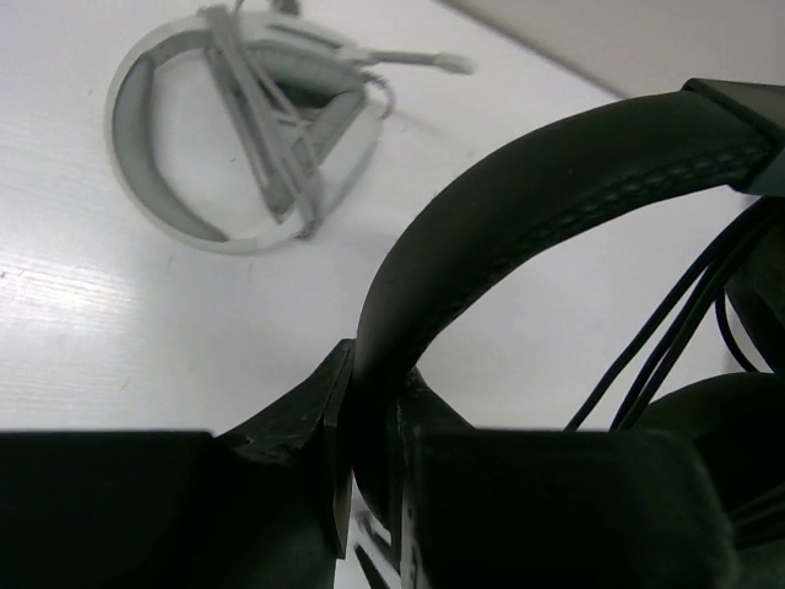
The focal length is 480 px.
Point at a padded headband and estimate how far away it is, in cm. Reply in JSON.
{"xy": [611, 160], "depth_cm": 8.2}
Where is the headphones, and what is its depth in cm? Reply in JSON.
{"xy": [290, 80], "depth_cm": 34.4}
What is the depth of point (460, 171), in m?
0.512
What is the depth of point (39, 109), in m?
0.349
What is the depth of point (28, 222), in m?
0.348
